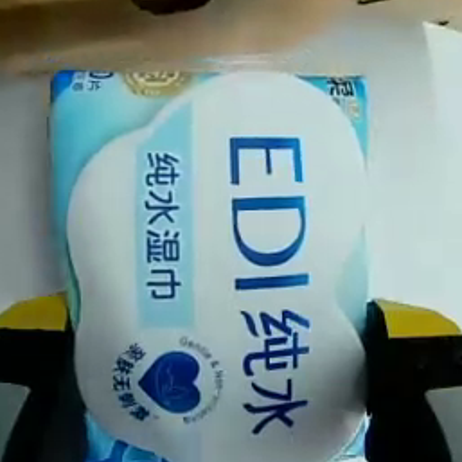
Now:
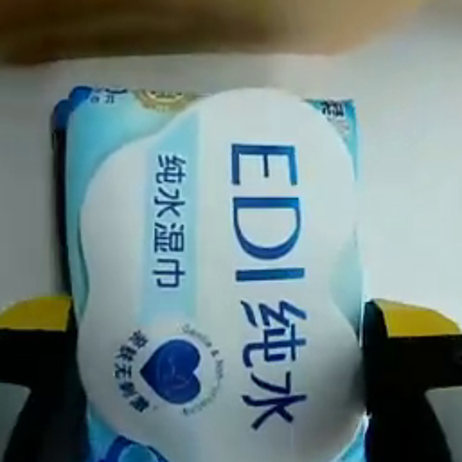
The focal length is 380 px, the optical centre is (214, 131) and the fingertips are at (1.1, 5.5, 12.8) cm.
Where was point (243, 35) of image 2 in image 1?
[201, 47]
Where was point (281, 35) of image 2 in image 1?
[229, 45]
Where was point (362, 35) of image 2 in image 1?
[302, 39]
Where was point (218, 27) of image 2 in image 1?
[178, 44]
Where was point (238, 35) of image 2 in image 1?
[196, 47]
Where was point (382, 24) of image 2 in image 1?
[316, 31]
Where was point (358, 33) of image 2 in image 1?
[298, 39]
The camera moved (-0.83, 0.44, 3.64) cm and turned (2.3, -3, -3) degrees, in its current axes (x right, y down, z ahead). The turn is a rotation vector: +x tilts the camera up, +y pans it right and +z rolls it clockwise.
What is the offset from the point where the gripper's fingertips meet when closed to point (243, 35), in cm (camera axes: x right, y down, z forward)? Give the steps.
Same point in image 1: (201, 47)
Lens distortion: small
With the camera's turn undone = (201, 47) rotated by (-2.3, 3, 3) degrees = (225, 63)
Parallax in y = 63 - 35 = 28 px
Pixels from centre = 63 - 131 = -68 px
Depth = (focal length * move down - pixels from centre * move ahead) / parallax = (380 * 0.44 - (-68) * 3.64) / 28 = (167.2 - (-247.52)) / 28 = 414.72 / 28 = 14.8 cm
Right of the camera = (x - centre x) * depth / focal length = (243 - 214) * 14.8 / 380 = 1.1 cm
Down from the camera = (y - centre y) * depth / focal length = (35 - 131) * 14.8 / 380 = -3.7 cm
From the fingertips = (right, down, depth) - fingertips = (1.1, -3.7, 14.8) - (1.1, 5.5, 12.8) = (0.0, -9.2, 2.0) cm
Between the fingers? no
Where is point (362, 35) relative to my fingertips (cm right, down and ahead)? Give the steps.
Same point in image 1: (302, 39)
Lens distortion: too large to triangulate
Depth ≈ 15.3 cm
Right of the camera ≈ 6.4 cm
Down from the camera ≈ -4.2 cm
From the fingertips = (right, down, depth) - fingertips = (6.4, -4.2, 15.3) - (1.1, 5.5, 12.8) = (5.3, -9.7, 2.5) cm
Between the fingers? no
